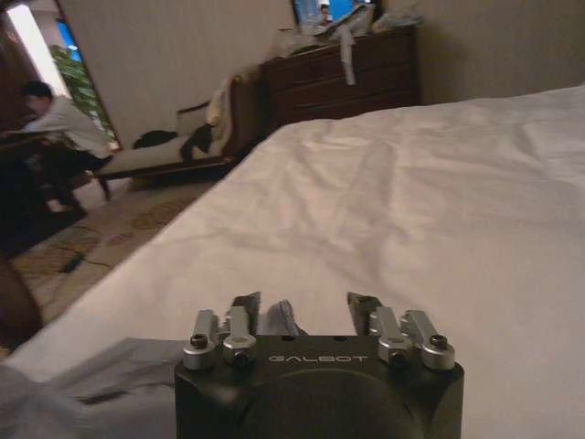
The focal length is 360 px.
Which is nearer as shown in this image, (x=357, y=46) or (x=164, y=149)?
(x=357, y=46)

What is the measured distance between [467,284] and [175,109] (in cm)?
392.2

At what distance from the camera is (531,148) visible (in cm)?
74.7

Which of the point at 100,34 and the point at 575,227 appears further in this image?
the point at 100,34

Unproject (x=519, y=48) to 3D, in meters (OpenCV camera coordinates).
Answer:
(1.780, -1.338, 2.717)

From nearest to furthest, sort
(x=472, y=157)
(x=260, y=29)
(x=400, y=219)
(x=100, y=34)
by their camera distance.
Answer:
1. (x=400, y=219)
2. (x=472, y=157)
3. (x=260, y=29)
4. (x=100, y=34)

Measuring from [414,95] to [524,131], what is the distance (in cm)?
195.2

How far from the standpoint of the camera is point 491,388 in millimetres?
307

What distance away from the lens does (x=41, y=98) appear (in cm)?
308.6

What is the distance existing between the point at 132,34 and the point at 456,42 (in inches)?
120.10

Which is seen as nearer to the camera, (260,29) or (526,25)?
(526,25)

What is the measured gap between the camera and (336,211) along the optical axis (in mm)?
649

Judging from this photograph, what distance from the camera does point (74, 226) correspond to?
3.154 m

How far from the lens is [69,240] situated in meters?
2.875

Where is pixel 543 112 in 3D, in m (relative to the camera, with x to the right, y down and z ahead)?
(0.687, -0.294, 0.951)

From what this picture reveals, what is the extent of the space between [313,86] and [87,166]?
2285 millimetres

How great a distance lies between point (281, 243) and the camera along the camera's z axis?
22.65 inches

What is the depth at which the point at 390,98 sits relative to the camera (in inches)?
105.31

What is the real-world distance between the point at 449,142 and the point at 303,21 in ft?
8.569

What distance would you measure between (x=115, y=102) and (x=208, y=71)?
128.2 centimetres

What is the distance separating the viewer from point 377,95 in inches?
106.03

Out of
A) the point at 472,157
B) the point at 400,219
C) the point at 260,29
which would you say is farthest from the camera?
the point at 260,29

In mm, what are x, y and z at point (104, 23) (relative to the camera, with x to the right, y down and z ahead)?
(-1879, -2040, 3632)
